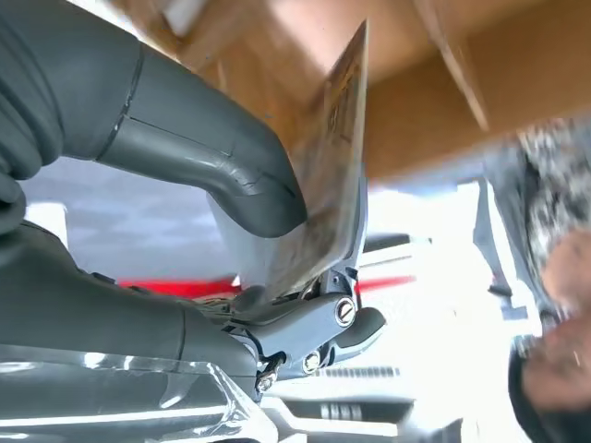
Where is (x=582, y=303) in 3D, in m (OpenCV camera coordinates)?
(0.507, 0.145, 0.687)

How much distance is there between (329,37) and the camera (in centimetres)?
21.7

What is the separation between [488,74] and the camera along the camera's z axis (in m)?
0.20

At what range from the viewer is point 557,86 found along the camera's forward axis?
18.4 cm

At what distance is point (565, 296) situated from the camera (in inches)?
28.48

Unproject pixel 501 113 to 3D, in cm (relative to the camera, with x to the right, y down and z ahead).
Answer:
(10.3, -5.4, 19.6)

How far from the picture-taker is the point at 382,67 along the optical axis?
0.23m

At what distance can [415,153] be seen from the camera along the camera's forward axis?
0.22 meters

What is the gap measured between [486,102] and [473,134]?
1.7cm

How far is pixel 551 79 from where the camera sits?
186 mm

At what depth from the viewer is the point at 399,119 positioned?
0.23 m

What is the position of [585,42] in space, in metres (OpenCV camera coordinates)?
(0.133, -0.082, 0.180)

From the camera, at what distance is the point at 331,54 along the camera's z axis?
0.23 m
